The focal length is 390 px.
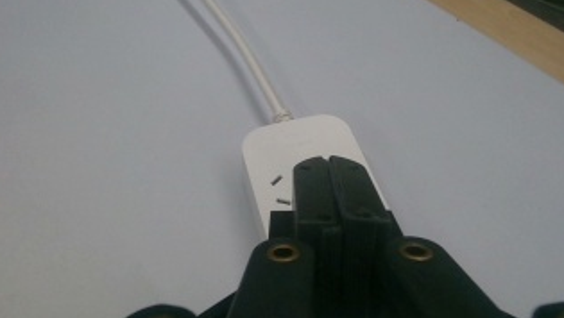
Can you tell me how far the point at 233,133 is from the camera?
0.263m

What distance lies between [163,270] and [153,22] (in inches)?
8.43

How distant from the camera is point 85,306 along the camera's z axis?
0.199 m

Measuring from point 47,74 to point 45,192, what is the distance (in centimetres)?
10.5

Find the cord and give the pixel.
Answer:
(233,34)

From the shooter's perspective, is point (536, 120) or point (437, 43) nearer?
point (536, 120)

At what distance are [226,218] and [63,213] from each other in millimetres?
96

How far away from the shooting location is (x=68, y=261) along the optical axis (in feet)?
0.693

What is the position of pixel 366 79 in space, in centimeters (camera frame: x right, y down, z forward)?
(6.3, -6.0, 29.2)

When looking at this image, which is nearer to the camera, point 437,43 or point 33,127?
point 33,127

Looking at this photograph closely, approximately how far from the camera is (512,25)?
0.335m

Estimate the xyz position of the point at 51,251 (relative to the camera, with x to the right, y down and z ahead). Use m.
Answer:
(-0.128, 0.051, 0.214)

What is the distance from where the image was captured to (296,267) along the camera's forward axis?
67 millimetres

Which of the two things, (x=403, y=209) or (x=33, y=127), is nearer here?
(x=403, y=209)

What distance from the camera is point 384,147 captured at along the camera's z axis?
10.16 inches

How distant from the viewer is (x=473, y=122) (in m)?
0.271

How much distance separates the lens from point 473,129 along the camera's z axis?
267 millimetres

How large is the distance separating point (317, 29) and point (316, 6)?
32 millimetres
